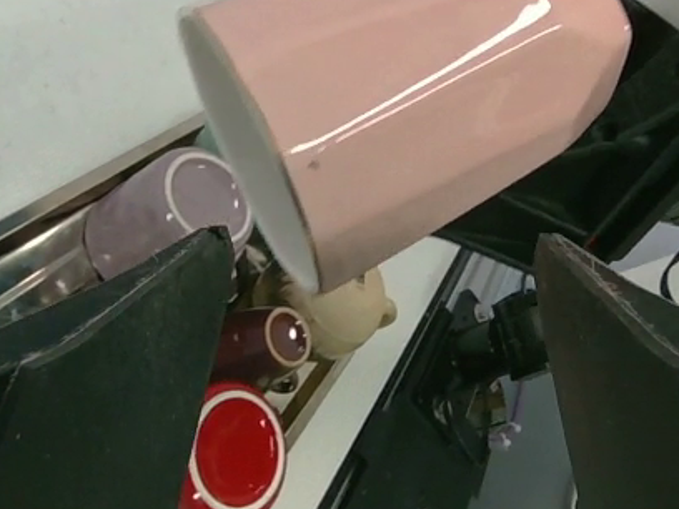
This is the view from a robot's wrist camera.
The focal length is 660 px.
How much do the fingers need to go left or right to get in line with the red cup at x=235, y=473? 9.1 cm to the left
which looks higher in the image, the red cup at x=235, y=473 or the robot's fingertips the robot's fingertips
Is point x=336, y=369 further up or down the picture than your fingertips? down
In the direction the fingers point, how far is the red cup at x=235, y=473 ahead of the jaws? approximately 1.9 cm
